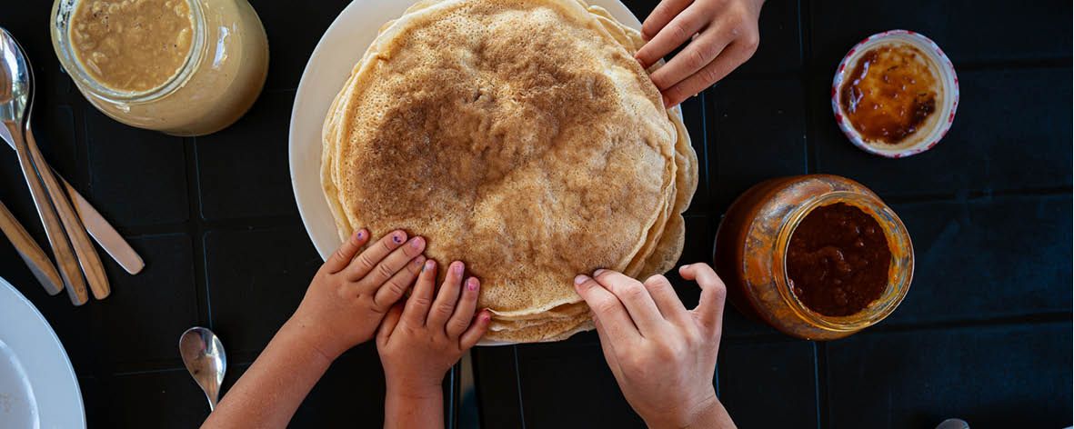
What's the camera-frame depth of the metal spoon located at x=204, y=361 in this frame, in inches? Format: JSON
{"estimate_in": 18.1}
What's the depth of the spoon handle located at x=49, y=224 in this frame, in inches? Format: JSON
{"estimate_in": 17.7}
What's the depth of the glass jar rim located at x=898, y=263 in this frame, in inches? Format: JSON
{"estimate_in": 15.8}
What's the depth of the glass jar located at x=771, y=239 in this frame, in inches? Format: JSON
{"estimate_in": 15.6}
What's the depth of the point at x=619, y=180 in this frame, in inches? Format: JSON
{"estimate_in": 14.2}
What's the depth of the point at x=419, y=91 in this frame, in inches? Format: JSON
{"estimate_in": 14.1}
